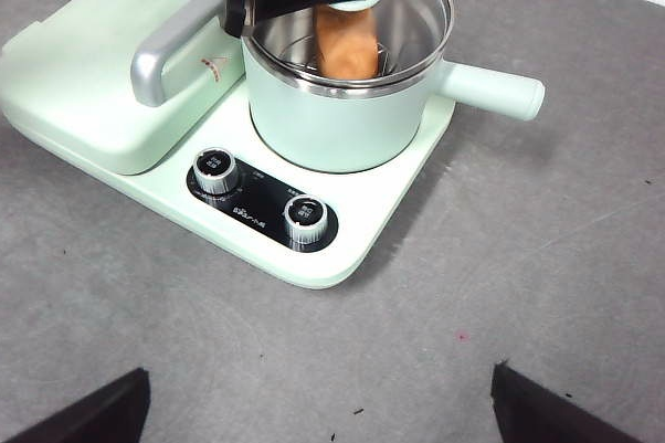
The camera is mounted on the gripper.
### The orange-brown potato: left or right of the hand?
Right.

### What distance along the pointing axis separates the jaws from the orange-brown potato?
Approx. 308 millimetres.

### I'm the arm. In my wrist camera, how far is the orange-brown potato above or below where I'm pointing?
94 millimetres up.

